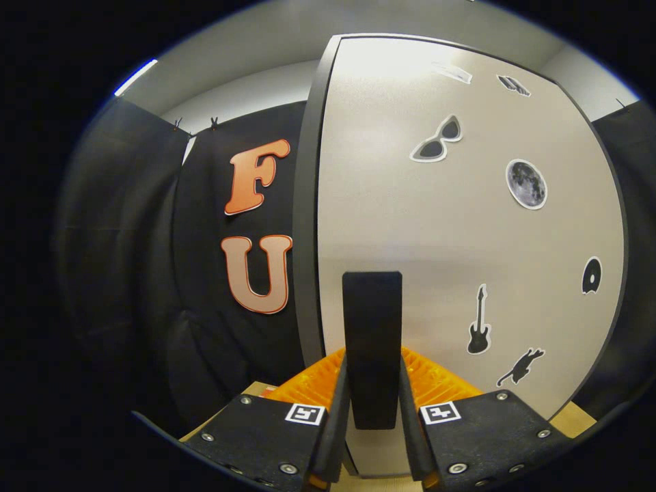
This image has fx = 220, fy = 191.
- foreground pick, the spot at pixel column 194, row 227 vs the spot at pixel column 323, row 276: the spot at pixel column 323, row 276
- foreground pick, the spot at pixel column 281, row 210 vs the spot at pixel column 495, row 244: the spot at pixel column 495, row 244
- foreground pick, the spot at pixel column 185, row 202 vs the spot at pixel column 328, row 141: the spot at pixel column 328, row 141
- depth of the spot at pixel column 231, row 348: 81 cm
